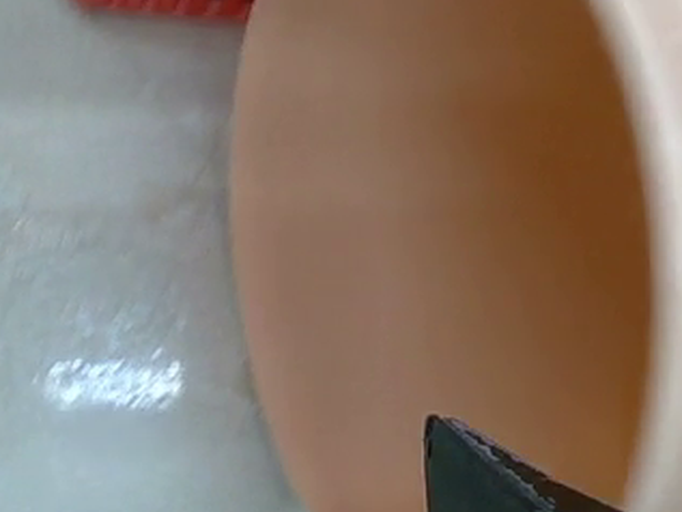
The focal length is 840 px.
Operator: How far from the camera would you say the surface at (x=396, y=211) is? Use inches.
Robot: 13.2 inches
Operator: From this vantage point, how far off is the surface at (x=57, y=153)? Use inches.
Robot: 14.0 inches
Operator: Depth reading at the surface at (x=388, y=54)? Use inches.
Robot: 12.1 inches
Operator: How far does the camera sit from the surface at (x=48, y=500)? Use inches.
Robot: 12.6 inches
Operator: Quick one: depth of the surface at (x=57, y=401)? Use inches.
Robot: 13.0 inches
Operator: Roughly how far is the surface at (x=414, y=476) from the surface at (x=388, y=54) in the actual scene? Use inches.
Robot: 6.0 inches
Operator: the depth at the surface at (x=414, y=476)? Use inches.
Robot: 12.2 inches
